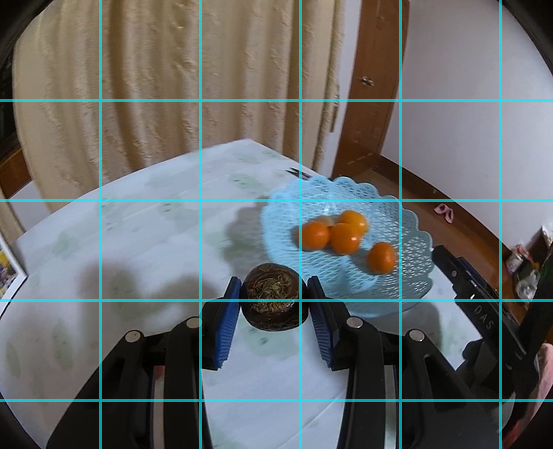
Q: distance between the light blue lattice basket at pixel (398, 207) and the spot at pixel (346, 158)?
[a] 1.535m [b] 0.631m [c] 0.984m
a
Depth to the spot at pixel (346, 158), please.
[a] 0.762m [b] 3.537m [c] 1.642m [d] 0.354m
c
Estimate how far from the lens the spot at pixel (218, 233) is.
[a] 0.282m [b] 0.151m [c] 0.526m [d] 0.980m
a
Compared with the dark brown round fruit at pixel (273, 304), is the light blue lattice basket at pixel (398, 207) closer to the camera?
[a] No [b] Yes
a
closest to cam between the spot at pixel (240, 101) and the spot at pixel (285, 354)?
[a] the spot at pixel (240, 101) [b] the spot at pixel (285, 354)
b
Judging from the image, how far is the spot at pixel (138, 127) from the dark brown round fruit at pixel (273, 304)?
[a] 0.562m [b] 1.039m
a
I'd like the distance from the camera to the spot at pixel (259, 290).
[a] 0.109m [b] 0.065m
a
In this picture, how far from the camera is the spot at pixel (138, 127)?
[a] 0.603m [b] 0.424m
b
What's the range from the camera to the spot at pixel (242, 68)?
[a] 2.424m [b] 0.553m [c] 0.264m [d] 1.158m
b
